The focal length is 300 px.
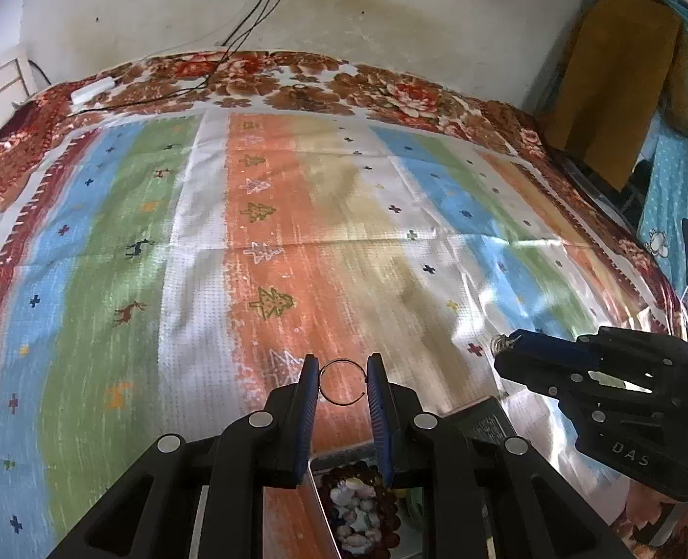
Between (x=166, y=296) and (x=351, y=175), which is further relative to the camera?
(x=351, y=175)

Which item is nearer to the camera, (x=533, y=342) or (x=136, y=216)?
(x=533, y=342)

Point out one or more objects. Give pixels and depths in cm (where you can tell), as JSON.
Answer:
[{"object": "bed", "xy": [189, 272], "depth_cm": 27.0}, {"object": "white plug strip", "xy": [91, 88]}, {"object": "dark cable", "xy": [240, 39]}, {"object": "dark beaded bracelet", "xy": [362, 516]}, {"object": "thin wire hoop", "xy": [343, 382]}]

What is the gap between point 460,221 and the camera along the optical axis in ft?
1.461

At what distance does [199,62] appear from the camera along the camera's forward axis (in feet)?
2.131

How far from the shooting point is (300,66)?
0.740 m

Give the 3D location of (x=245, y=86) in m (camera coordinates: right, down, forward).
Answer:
(-0.255, -0.508, 0.640)

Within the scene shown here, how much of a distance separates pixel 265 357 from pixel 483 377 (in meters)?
0.207

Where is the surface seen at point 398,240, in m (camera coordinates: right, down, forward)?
(0.069, -0.049, 0.375)

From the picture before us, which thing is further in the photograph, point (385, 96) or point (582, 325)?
point (385, 96)

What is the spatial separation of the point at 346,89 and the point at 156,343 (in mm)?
831

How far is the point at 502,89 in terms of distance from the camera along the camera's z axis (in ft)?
3.202

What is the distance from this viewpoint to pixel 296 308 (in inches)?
10.96

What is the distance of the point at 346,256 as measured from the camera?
1.109 ft

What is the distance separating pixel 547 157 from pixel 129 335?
1.312 meters

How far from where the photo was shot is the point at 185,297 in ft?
0.821

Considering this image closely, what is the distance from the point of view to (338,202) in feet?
1.312

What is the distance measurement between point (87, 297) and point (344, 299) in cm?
26.5
